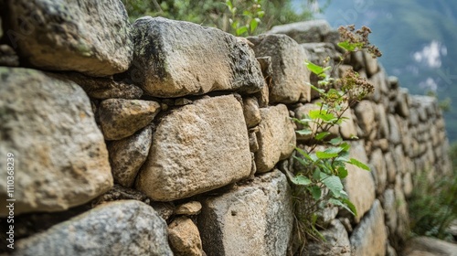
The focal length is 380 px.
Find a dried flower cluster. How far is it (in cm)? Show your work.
Location: (359, 38)
Endpoints: (340, 26), (381, 54)
Span in pixels = √((381 - 340)² + (54 - 26)²) = 50 px
Actual span ≈ 13.7 cm
Distance from the camera = focal length × actual span / span in pixels = 380 × 13.7 / 50 = 104.1 cm
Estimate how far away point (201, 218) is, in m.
0.79
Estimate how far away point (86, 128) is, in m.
0.59
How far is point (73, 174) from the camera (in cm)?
56.6
